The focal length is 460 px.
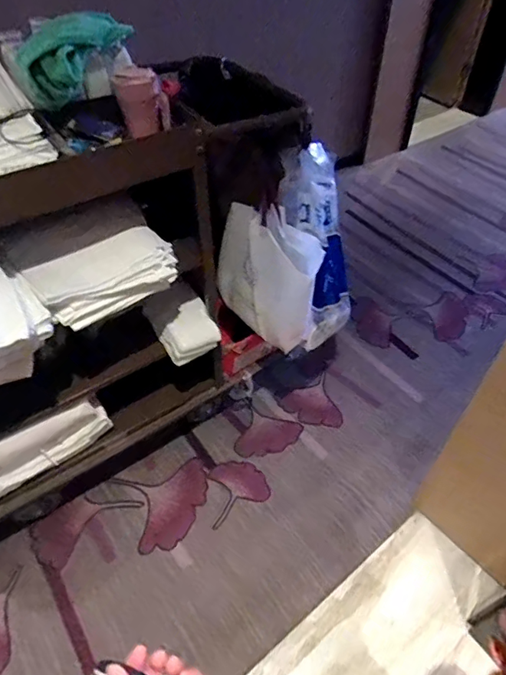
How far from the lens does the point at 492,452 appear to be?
110.6 centimetres

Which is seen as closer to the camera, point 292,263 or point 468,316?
point 292,263

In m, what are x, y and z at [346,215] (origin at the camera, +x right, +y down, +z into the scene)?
(0.499, -0.647, 2.429)

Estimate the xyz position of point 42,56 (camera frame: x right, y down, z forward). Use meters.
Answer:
(-0.385, -0.514, 0.854)

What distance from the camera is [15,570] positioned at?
4.478ft

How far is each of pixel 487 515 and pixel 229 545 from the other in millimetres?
737

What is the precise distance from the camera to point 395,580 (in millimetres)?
1348

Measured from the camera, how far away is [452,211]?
251.7cm

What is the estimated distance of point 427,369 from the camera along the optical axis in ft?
5.978

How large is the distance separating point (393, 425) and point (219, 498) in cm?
66.4

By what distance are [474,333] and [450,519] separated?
903 mm

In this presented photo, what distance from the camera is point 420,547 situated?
139.8 centimetres

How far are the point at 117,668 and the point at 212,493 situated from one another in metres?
1.083

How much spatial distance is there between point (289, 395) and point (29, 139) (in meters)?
1.184

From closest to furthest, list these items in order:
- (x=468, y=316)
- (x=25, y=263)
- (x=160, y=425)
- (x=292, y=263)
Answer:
1. (x=25, y=263)
2. (x=292, y=263)
3. (x=160, y=425)
4. (x=468, y=316)

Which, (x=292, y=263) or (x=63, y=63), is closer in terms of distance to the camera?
(x=63, y=63)

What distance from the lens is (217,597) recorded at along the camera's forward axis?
1.316 metres

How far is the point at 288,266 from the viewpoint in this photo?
1155 mm

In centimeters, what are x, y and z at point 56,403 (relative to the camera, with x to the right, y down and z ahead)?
(-50.7, 16.9, 122.7)

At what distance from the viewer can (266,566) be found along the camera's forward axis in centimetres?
135.1

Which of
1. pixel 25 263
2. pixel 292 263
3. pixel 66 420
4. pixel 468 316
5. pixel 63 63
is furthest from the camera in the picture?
pixel 468 316

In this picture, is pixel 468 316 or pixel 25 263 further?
pixel 468 316

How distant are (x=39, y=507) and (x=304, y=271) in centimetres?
104.3
